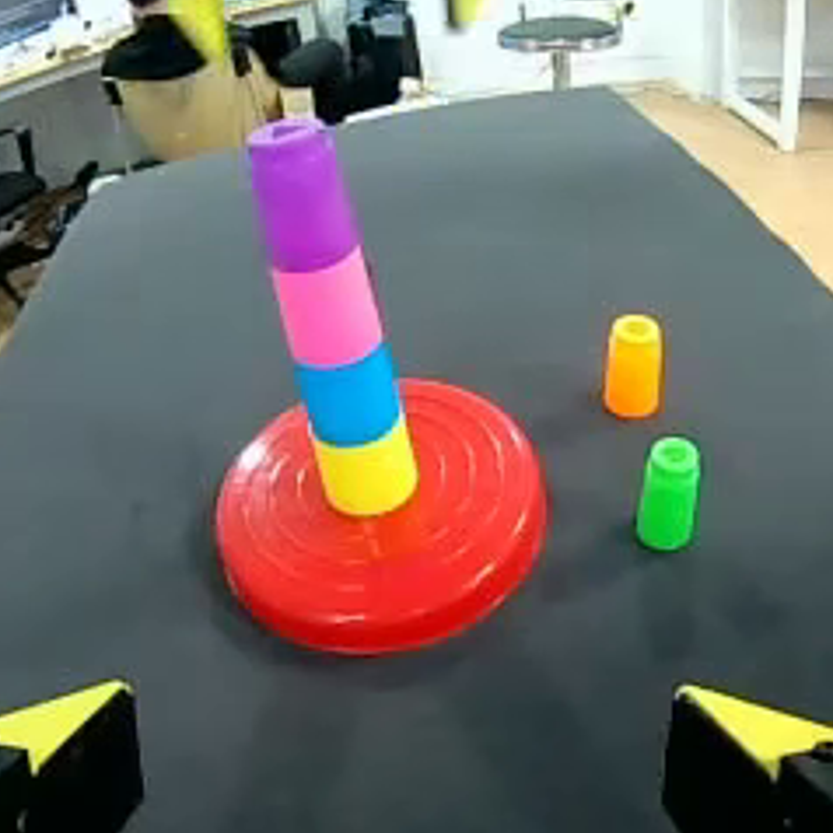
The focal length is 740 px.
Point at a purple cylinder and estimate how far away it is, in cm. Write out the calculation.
Location: (288, 152)
Opposite edges: (257, 205), (342, 184)
Size in the image = √((342 − 257)² + (205 − 184)²) = 88 px
Physical size ≈ 3.2 cm
Depth = focal length × physical size / size in the image = 740 × 3.2 / 88 = 26.9 cm
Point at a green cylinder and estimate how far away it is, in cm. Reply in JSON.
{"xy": [670, 474], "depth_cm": 31.6}
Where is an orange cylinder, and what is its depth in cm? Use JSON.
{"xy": [631, 351], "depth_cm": 39.0}
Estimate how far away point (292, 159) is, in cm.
25.0
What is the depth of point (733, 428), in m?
0.398
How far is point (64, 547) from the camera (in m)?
0.407
